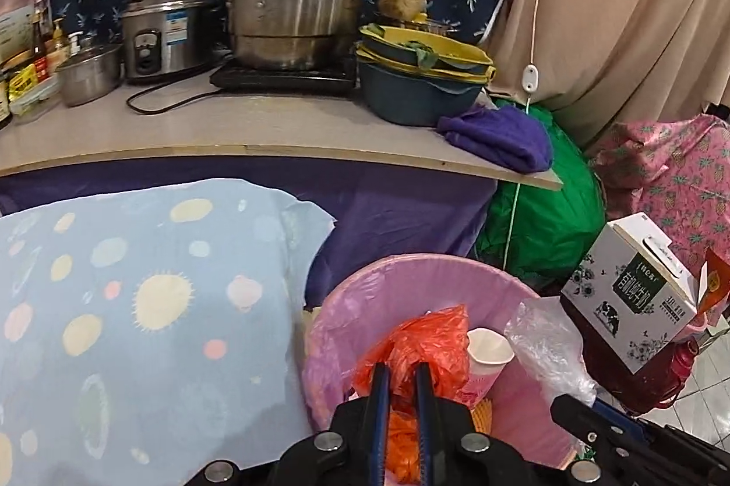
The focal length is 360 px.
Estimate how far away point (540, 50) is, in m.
0.719
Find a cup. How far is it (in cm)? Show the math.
Pixel: (490, 351)
Edge pixels: (483, 397), (492, 330)
Span in the image = √((492 − 483)² + (397 − 330)²) = 68 px
True span ≈ 7.1 cm
Distance from the camera = focal length × true span ÷ span in the image = 360 × 7.1 ÷ 68 = 37.6 cm
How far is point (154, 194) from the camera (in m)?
0.374
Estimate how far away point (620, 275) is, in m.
0.651
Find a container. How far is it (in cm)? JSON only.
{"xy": [402, 99], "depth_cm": 51.8}
